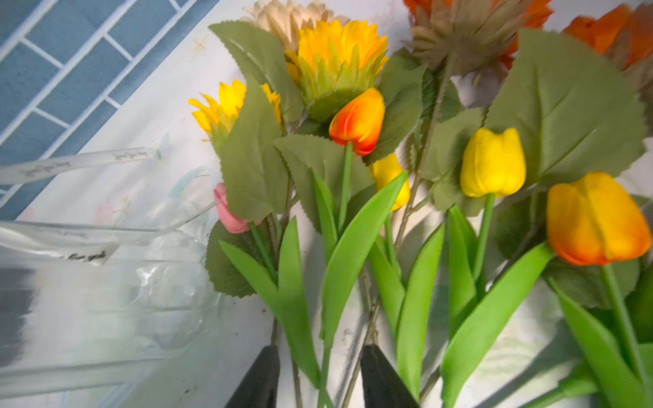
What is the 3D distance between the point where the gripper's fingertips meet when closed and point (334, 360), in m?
0.09

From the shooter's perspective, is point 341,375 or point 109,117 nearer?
point 341,375

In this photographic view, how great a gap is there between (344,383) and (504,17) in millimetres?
231

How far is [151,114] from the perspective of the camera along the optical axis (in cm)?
28.1

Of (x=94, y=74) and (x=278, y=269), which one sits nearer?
(x=278, y=269)

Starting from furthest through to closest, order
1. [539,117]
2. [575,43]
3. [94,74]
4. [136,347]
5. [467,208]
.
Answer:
1. [94,74]
2. [136,347]
3. [467,208]
4. [539,117]
5. [575,43]

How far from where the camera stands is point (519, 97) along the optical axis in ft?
0.43

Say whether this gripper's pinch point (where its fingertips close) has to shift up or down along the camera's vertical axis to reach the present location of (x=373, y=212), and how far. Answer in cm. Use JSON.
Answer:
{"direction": "up", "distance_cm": 5.3}

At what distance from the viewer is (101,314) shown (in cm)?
22.6

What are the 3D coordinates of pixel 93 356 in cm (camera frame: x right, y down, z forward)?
(-21.7, 12.5, 21.7)

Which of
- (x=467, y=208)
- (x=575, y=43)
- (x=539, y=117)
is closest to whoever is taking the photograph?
(x=575, y=43)

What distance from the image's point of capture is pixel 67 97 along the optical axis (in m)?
0.28

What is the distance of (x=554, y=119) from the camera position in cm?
12.6

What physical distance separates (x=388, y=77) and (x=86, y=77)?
14.28 inches

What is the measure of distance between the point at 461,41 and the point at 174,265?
0.28m

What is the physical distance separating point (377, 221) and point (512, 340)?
11.2 cm

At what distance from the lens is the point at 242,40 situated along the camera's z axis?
159mm

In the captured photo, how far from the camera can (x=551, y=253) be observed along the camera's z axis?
134 millimetres

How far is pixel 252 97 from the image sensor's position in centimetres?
15.1

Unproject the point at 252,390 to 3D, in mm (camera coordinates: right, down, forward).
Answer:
(-20, 48, 68)

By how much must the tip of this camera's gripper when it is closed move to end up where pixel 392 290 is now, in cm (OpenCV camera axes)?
(4.7, -0.5, 5.3)

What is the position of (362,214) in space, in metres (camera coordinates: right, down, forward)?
(0.026, -0.001, 0.140)

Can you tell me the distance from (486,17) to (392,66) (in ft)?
0.18

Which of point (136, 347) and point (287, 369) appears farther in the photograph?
point (136, 347)

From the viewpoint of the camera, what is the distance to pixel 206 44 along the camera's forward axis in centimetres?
28.6

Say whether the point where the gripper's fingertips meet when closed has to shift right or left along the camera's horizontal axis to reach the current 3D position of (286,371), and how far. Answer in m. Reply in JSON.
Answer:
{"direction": "left", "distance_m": 0.025}

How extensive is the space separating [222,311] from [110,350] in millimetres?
123
